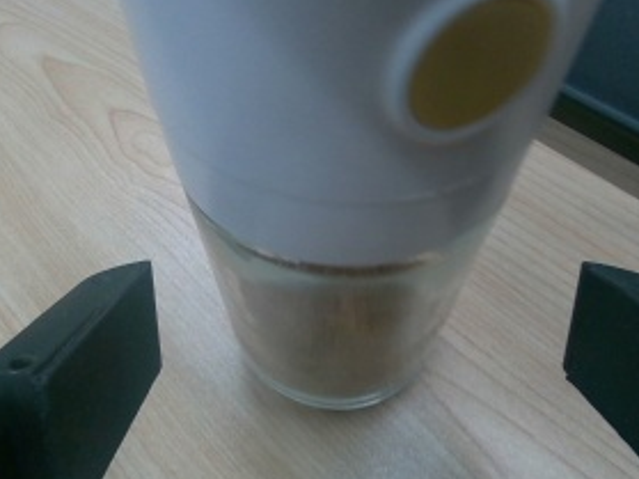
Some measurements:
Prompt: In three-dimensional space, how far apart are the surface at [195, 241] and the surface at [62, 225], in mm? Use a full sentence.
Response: Taking depth into account, the surface at [195, 241] and the surface at [62, 225] are 54 millimeters apart.

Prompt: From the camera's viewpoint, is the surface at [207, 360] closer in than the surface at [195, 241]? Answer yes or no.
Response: yes

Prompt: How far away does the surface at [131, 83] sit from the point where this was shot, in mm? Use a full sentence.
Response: The image puts the surface at [131, 83] at a depth of 243 millimeters.

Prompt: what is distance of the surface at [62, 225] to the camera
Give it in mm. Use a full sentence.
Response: The distance from the camera to the surface at [62, 225] is 197 millimeters.

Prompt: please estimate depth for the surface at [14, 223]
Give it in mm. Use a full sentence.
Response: The depth at the surface at [14, 223] is 197 millimeters.

